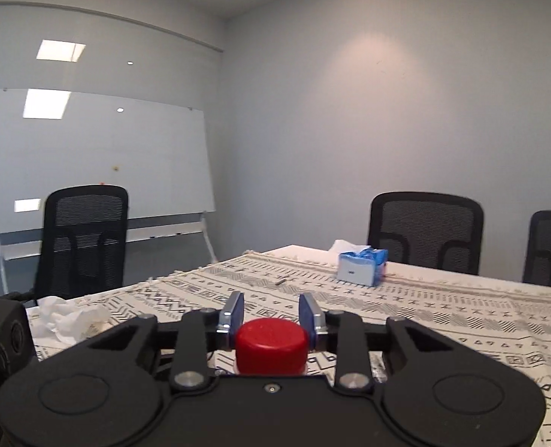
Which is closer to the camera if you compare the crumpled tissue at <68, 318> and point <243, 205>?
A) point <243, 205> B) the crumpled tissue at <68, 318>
B
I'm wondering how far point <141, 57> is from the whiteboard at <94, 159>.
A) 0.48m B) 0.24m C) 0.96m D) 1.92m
C
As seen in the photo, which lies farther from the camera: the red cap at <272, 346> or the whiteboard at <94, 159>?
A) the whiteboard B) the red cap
A
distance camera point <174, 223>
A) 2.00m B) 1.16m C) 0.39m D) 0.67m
A
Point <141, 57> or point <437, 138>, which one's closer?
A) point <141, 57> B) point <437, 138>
B
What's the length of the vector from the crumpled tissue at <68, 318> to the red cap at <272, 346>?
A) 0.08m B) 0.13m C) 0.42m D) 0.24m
C
